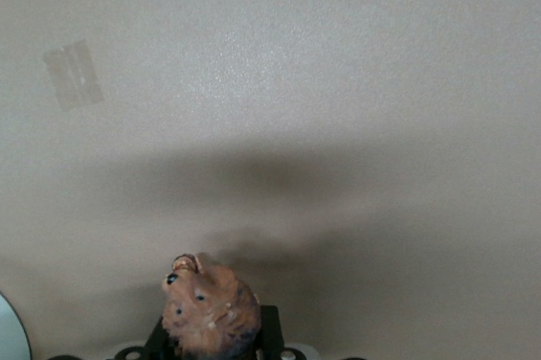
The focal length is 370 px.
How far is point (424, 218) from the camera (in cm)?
18.2
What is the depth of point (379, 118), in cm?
17.5
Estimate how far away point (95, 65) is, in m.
0.176
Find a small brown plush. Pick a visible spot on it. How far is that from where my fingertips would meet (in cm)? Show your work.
Where the fingertips would meet: pixel (220, 327), depth ≈ 16.4 cm
Small brown plush: pixel (212, 321), depth ≈ 12.3 cm
Ahead = object depth - fingertip depth = 12.3 - 16.4 = -4.1 cm
Right of the fingertips ≈ 0.0 cm
Down from the fingertips ≈ -1.8 cm
Total distance = sqrt(ahead^2 + right^2 + down^2) = sqrt((-4.1)^2 + 0.0^2 + (-1.8)^2) = 4.5 cm
